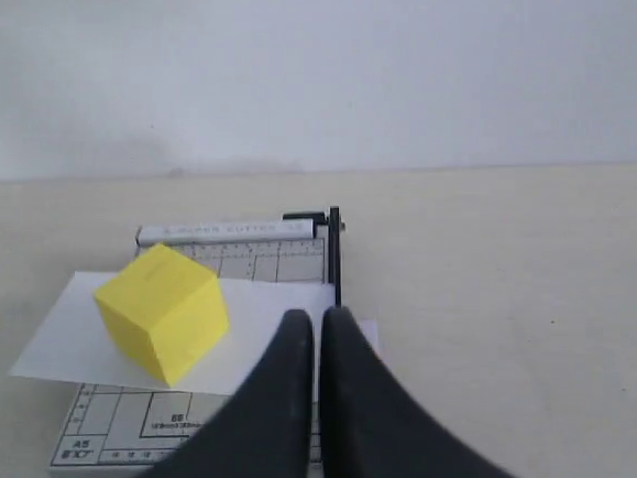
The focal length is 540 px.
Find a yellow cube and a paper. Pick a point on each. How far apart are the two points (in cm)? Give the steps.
Yellow cube: at (163, 307), depth ≈ 36.1 cm
Paper: at (73, 348), depth ≈ 42.0 cm
Gap in the image plane ≈ 9.6 cm
Depth gap = 42.0 − 36.1 = 5.9 cm
Straight-line distance = √(gap in the image plane² + depth gap²) = √(9.6² + 5.9²) = 11.3 cm
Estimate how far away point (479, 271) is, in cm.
50.3
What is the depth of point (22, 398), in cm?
43.3
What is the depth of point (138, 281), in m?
0.382
